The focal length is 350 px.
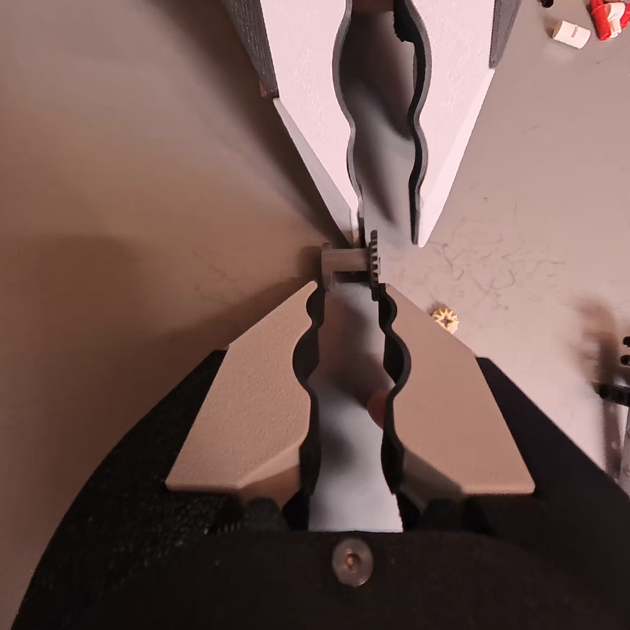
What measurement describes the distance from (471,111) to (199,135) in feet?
0.387

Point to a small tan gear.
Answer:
(446, 317)

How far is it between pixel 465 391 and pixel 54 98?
0.205 m

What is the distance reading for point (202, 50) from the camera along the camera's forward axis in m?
0.171

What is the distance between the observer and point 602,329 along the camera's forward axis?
15.4cm

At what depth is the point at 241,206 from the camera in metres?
0.162

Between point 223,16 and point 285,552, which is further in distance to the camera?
point 223,16

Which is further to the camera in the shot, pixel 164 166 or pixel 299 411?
pixel 164 166

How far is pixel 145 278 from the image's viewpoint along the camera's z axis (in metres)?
0.158

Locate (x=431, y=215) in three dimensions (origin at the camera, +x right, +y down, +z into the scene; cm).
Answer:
(4.7, -4.0, 13.4)

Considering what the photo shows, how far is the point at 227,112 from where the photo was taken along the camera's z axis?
0.549ft

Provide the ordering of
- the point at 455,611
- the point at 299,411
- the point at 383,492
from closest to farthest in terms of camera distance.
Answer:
the point at 455,611, the point at 299,411, the point at 383,492

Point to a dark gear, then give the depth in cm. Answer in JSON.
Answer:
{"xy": [349, 266], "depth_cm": 14.3}

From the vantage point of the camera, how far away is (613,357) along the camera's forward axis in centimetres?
15.3

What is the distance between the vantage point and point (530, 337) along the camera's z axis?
0.154 meters

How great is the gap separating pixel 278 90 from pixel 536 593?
136 millimetres

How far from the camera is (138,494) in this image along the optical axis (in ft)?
0.215

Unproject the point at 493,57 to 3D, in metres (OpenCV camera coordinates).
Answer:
(0.056, -0.080, 0.102)

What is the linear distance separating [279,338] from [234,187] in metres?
0.092
